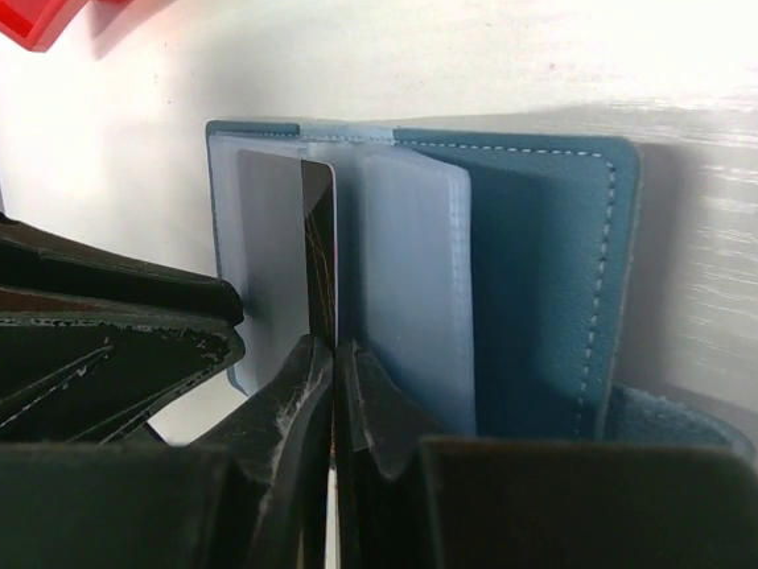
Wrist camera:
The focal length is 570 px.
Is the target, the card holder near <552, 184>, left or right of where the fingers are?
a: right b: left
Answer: a
